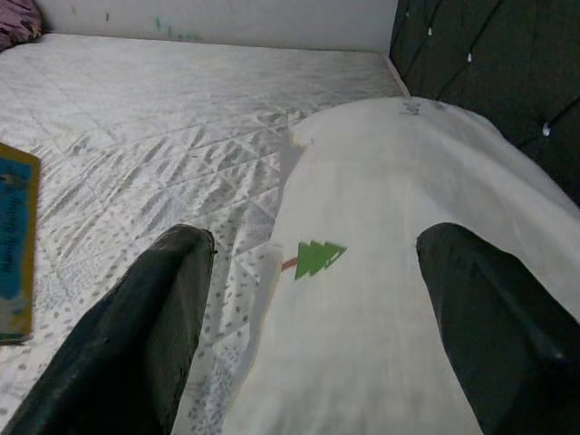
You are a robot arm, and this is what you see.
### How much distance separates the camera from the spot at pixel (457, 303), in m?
0.083

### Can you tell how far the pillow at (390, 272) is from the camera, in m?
0.278

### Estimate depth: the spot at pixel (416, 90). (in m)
0.936

